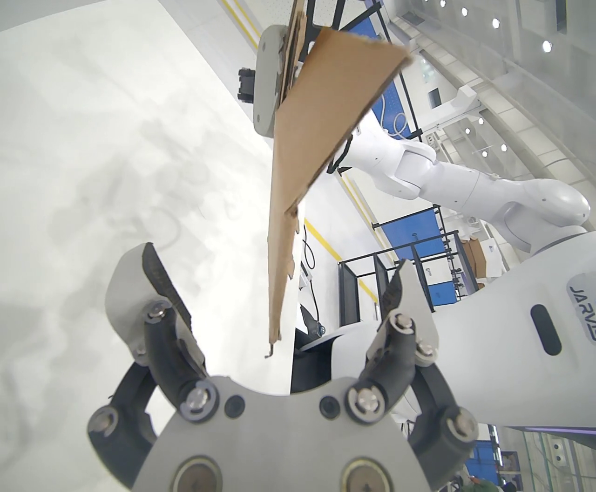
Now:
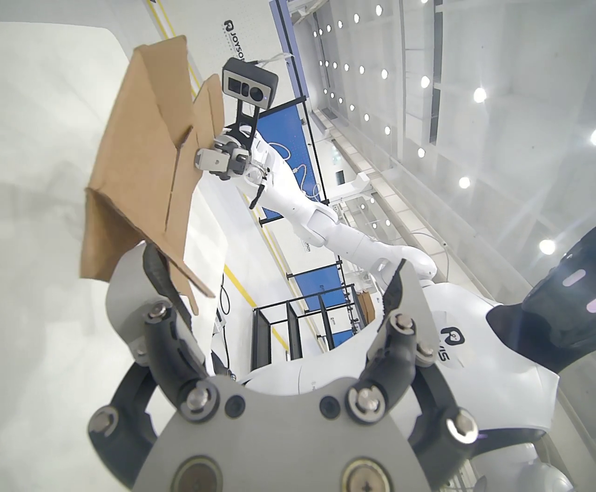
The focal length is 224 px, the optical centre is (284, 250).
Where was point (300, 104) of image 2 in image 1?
[373, 15]
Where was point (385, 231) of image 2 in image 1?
[500, 160]
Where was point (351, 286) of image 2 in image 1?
[453, 233]
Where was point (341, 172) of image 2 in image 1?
[435, 91]
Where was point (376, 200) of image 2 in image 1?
[486, 119]
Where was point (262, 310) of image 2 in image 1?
[348, 263]
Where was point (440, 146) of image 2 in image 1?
[574, 34]
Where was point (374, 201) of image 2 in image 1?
[483, 121]
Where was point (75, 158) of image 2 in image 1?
[144, 138]
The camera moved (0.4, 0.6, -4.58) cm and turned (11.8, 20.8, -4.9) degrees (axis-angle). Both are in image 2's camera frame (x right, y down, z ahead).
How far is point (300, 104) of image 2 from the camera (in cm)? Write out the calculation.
Match in image 1: (373, 15)
Lens distortion: too large to triangulate
Depth by eye ≈ 269.6 cm
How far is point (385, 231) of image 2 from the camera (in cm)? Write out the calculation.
Match in image 1: (500, 160)
Lens distortion: too large to triangulate
Depth by eye ≈ 562.5 cm
